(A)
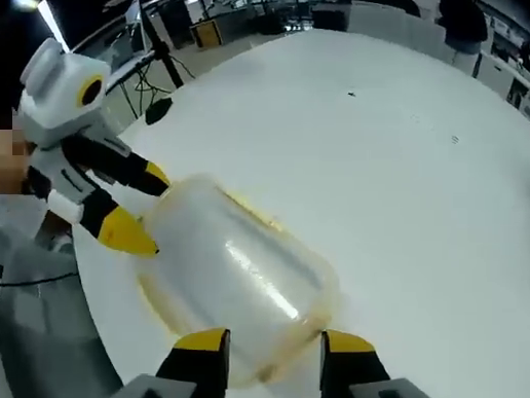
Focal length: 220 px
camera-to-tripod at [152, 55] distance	21.2 inches
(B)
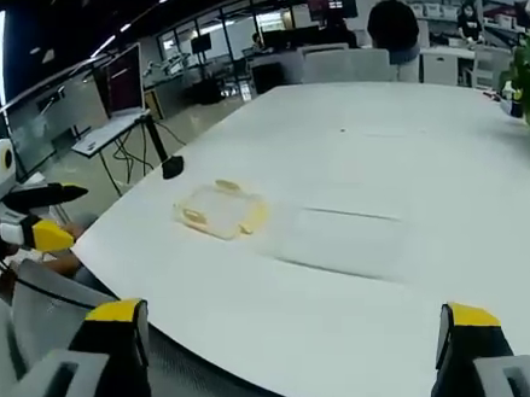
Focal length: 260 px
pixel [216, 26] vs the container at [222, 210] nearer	the container at [222, 210]
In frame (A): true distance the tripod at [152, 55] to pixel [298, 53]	18.6 inches
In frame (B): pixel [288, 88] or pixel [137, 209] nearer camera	pixel [137, 209]
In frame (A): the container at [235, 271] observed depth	8.4 inches
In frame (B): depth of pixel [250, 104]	41.6 inches
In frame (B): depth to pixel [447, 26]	100.9 inches
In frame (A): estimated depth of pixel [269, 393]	5.5 inches
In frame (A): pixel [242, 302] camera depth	7.7 inches
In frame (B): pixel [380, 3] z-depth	61.5 inches
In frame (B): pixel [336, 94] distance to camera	36.0 inches
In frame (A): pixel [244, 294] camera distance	7.9 inches
